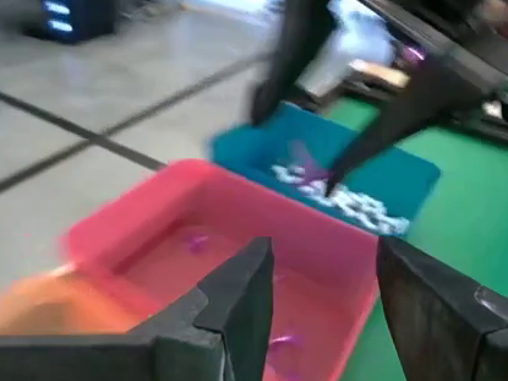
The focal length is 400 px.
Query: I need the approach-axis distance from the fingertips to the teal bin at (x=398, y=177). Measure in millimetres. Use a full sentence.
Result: The teal bin at (x=398, y=177) lies ahead of the gripper tips, along the gripper axis, by 291mm.
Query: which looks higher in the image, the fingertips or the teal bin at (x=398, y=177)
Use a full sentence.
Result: The teal bin at (x=398, y=177) is higher in the image.
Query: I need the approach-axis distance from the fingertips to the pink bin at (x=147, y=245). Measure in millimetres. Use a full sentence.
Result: The pink bin at (x=147, y=245) lies ahead of the gripper tips, along the gripper axis, by 194mm.
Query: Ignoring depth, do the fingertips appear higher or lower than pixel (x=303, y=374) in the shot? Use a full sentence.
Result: In the shot, the fingertips appear higher than pixel (x=303, y=374).
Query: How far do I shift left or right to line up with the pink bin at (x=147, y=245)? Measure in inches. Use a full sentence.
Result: To line the gripper up with the pink bin at (x=147, y=245), it needs to move 5.0in to the left.
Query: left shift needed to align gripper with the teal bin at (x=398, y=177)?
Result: No.
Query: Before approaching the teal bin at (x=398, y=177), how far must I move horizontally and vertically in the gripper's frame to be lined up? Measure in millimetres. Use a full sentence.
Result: The sideways and vertical offset from the gripper's axis to the teal bin at (x=398, y=177) is 102mm to the right and 76mm down.
